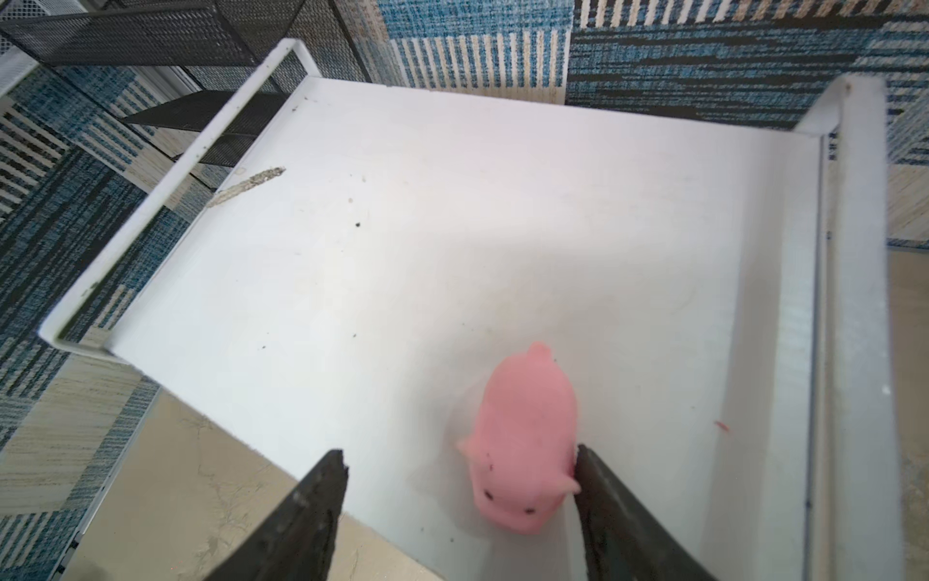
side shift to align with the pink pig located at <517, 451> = right by 0.017 m
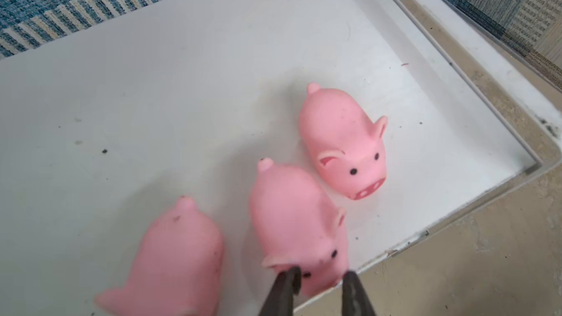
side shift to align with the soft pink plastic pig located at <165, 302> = left by 0.048 m
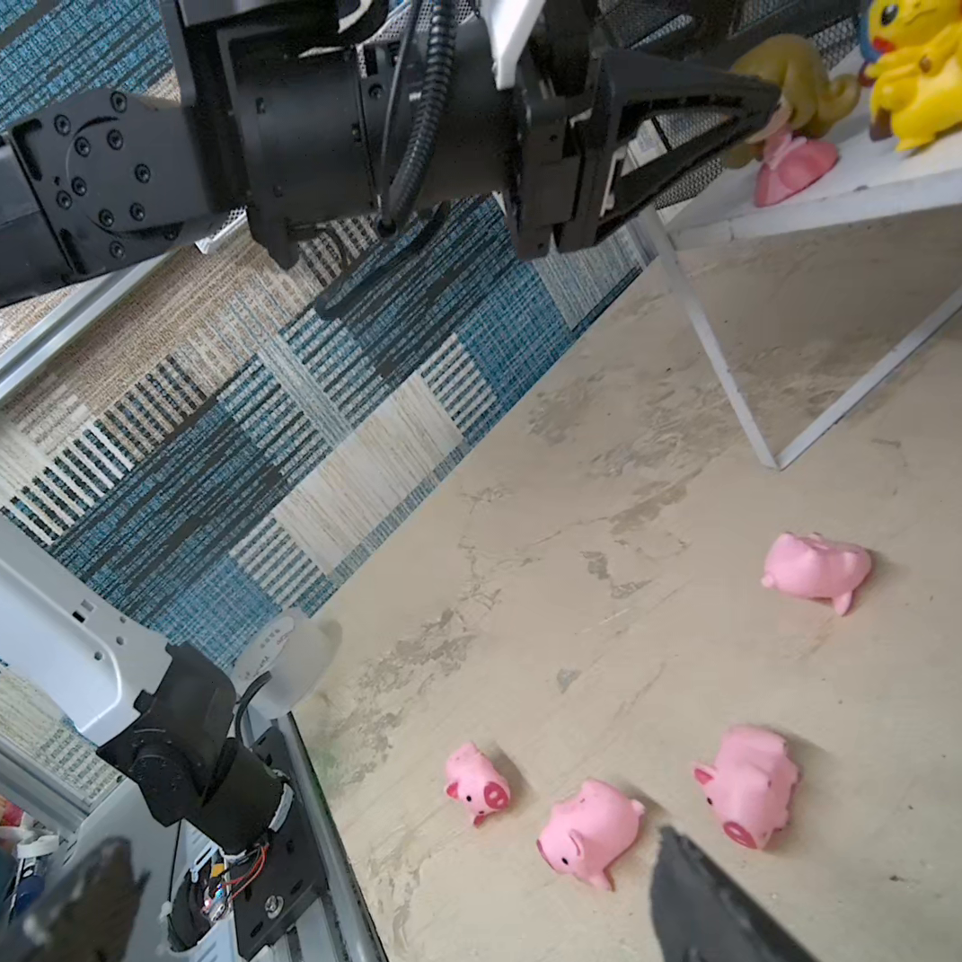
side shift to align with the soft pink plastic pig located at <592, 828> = right by 0.092 m
